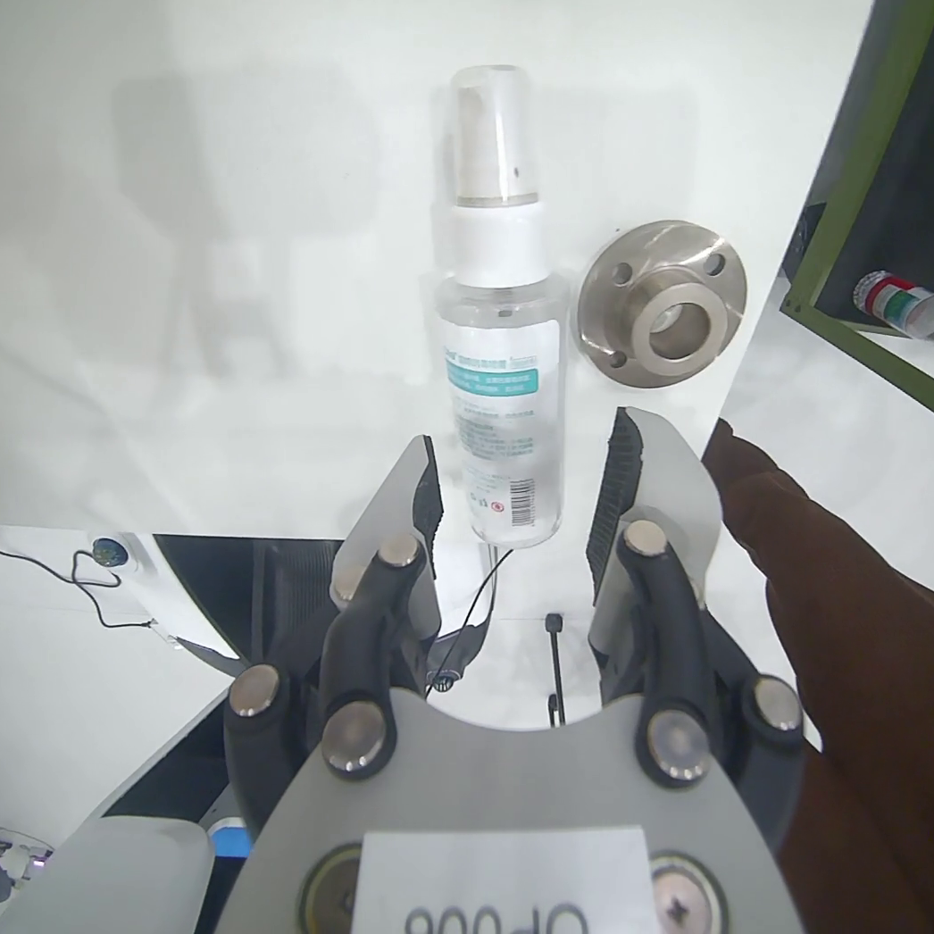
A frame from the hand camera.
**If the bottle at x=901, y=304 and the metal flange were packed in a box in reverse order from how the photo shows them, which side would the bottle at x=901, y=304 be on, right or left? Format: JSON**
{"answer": "left"}

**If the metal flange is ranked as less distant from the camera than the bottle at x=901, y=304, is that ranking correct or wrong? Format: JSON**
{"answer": "correct"}

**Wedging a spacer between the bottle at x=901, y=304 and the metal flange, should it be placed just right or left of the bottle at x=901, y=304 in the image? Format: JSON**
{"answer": "left"}

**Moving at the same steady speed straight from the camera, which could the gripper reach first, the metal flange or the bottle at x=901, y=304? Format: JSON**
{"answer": "the metal flange"}

